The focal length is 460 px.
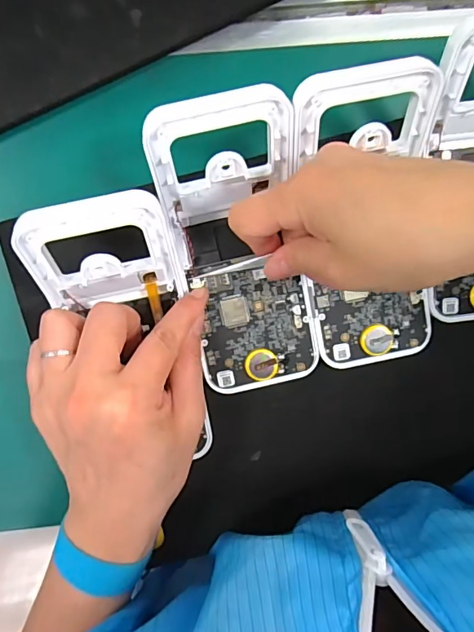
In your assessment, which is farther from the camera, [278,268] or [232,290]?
[232,290]

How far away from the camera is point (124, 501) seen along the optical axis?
240mm

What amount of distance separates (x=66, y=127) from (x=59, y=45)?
0.045 m

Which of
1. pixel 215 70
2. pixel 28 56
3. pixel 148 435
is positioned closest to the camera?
pixel 148 435

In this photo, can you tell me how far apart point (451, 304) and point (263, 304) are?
121 mm

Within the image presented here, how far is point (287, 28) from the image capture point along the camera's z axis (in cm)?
27.7

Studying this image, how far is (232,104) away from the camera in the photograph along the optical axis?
0.225 metres

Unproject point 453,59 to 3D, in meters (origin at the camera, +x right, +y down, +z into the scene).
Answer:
(0.113, -0.134, 0.239)

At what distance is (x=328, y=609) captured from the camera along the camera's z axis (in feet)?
0.659

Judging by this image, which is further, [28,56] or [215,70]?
[215,70]

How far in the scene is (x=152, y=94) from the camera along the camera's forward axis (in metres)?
0.278

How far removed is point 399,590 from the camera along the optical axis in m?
0.196

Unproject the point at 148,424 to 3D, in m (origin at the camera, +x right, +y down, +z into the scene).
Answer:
(-0.043, 0.053, 0.226)

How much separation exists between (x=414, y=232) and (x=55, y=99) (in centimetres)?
21.8

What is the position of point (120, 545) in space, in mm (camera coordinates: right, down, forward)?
(-63, 123, 251)

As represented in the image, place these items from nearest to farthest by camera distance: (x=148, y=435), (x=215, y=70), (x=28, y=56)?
1. (x=148, y=435)
2. (x=28, y=56)
3. (x=215, y=70)

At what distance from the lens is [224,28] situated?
0.881 ft

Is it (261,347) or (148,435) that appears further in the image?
(261,347)

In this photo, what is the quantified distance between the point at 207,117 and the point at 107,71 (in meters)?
0.088

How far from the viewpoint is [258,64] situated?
285mm

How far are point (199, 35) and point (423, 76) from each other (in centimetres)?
13.1

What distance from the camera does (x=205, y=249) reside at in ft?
0.915

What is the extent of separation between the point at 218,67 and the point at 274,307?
0.505 ft
